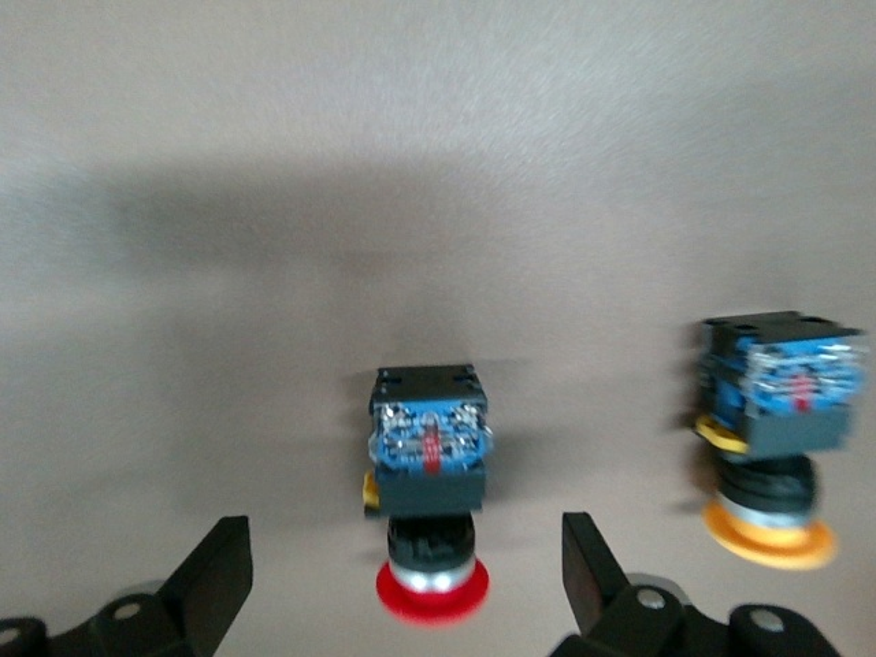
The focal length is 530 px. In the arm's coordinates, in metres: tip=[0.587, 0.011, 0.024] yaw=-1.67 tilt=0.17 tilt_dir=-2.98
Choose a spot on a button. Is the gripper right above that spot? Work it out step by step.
Button: pixel (431, 472)
Spot straight below the gripper: (406, 522)
Gap right in the image ≈ 0.008 m
Gap up in the image ≈ 0.019 m
Image right, in the arm's axes = (cos(yaw), sin(yaw)) = (cos(-1.67), sin(-1.67)) = (-0.099, -0.995)
Image up, in the arm's axes = (-sin(yaw), cos(yaw)) = (0.995, -0.099)
Move = gap right × image right + gap up × image up = 0.008 × (-0.099, -0.995) + 0.019 × (0.995, -0.099) = (0.018, -0.010) m
New position = tip + move = (0.587, 0.011) + (0.018, -0.010) = (0.605, 0.001) m
Length of the move = √(0.018² + (-0.010)²) = 0.021 m
Lined up (within 0.02 m)? 0.021 ≥ 0.02, so no
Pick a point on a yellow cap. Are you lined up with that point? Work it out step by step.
Yellow cap: pixel (772, 542)
Spot straight below the gripper: (406, 522)
Gap right in the image ≈ 0.119 m
Gap up in the image ≈ -0.013 m
Image right, in the arm's axes = (cos(yaw), sin(yaw)) = (cos(-1.67), sin(-1.67)) = (-0.099, -0.995)
Image up, in the arm's axes = (-sin(yaw), cos(yaw)) = (0.995, -0.099)
Move = gap right × image right + gap up × image up = 0.119 × (-0.099, -0.995) + (-0.013) × (0.995, -0.099) = (-0.025, -0.117) m
New position = tip + move = (0.587, 0.011) + (-0.025, -0.117) = (0.562, -0.106) m
Length of the move = √((-0.025)² + (-0.117)²) = 0.120 m
Lined up (within 0.02 m)? 0.120 ≥ 0.02, so no
